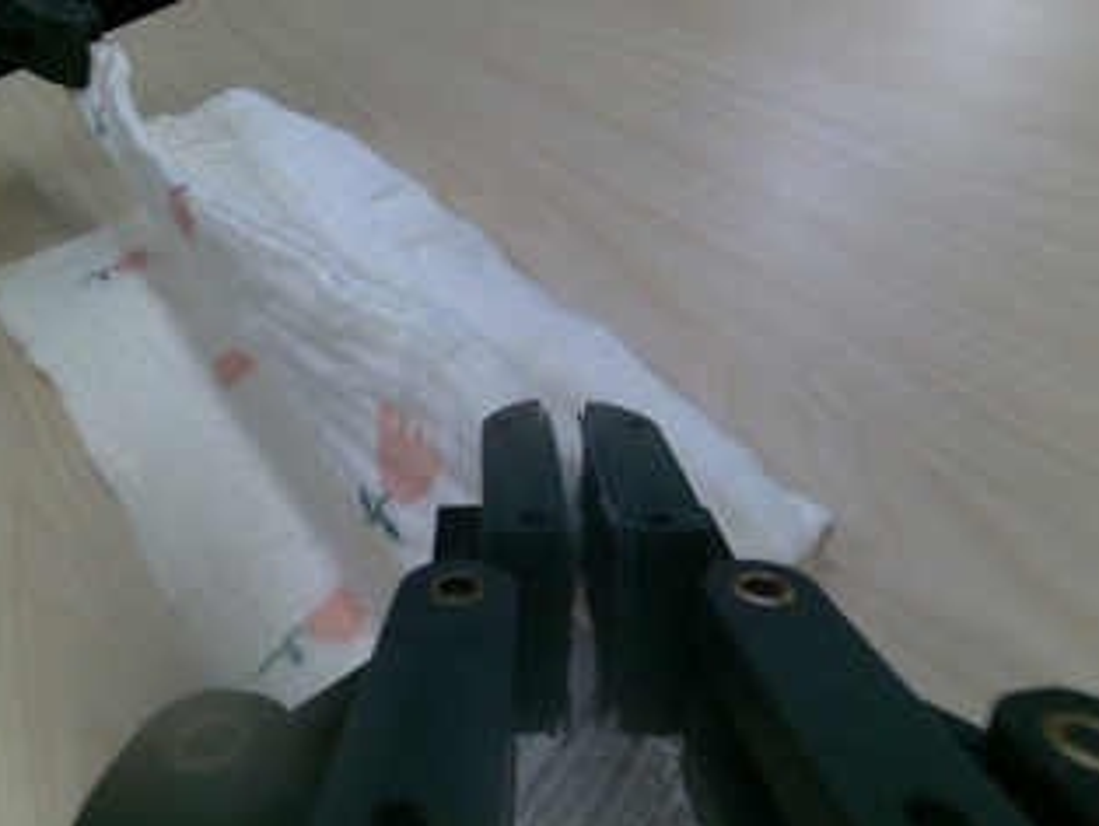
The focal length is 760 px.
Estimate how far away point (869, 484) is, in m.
0.177
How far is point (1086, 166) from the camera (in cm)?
23.6
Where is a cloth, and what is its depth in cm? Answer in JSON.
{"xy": [281, 334], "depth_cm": 19.2}
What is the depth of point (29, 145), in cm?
39.7
